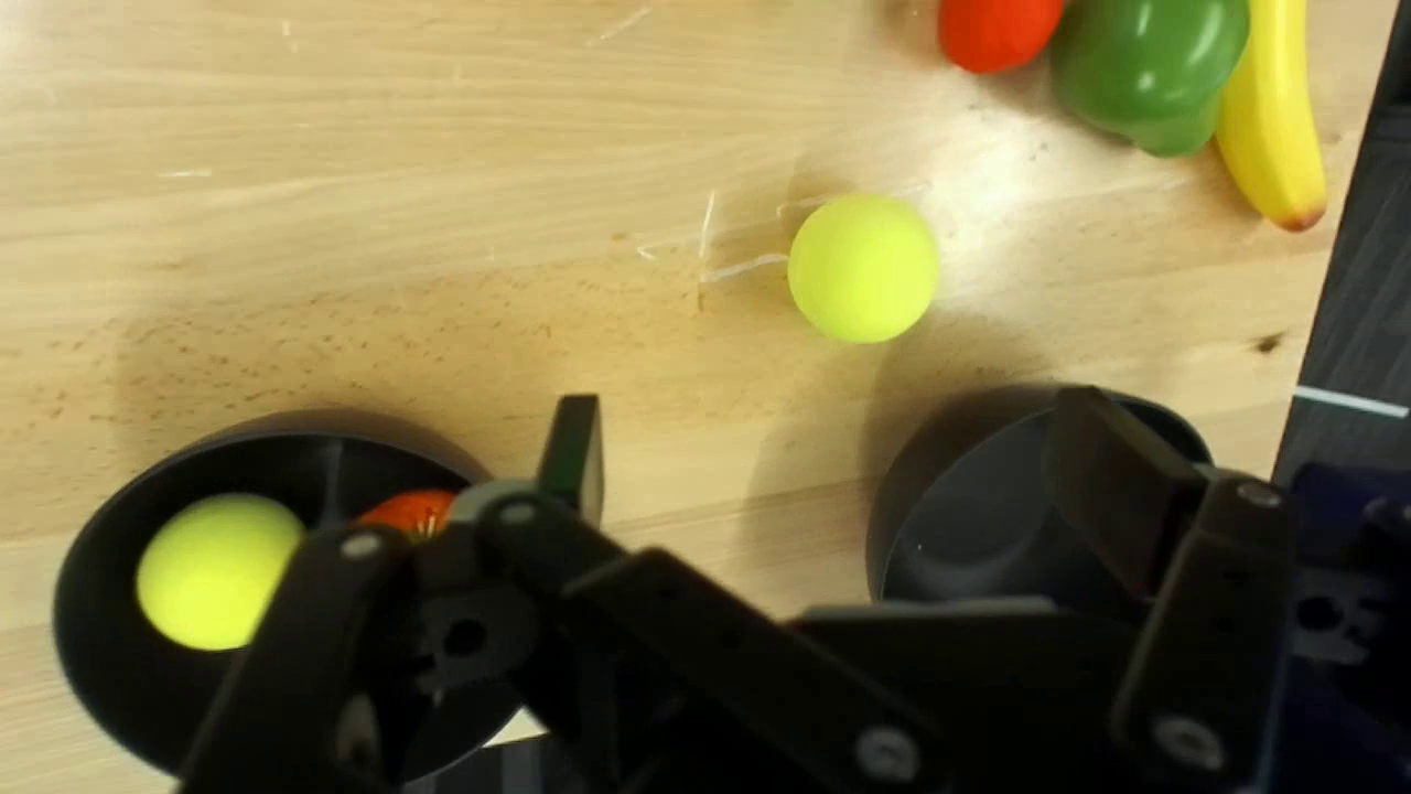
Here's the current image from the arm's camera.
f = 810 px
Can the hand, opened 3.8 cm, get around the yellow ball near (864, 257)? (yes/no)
no
